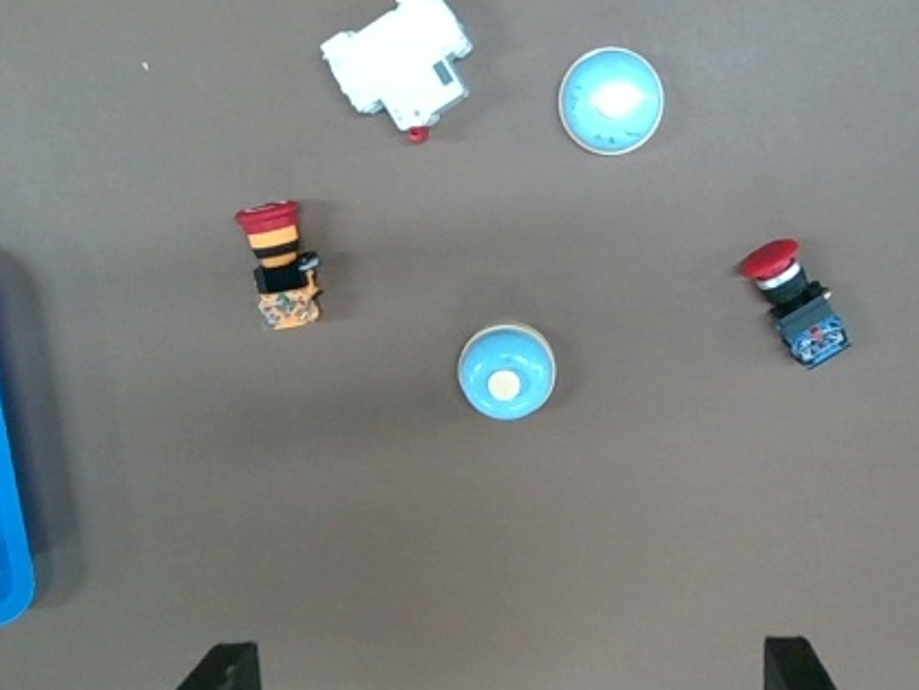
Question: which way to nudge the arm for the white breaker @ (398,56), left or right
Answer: left

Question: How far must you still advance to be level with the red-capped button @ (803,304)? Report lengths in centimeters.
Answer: 37.7 centimeters

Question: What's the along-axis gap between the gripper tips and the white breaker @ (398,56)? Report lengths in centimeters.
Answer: 35.6 centimeters

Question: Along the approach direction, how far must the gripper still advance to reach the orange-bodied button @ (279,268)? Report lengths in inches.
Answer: 15.0 inches

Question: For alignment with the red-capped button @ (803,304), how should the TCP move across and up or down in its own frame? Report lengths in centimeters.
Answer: 16.1 centimeters to the right, 4.1 centimeters up

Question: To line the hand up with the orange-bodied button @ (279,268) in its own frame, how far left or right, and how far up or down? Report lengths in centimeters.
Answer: 16.6 centimeters to the left, 6.3 centimeters up

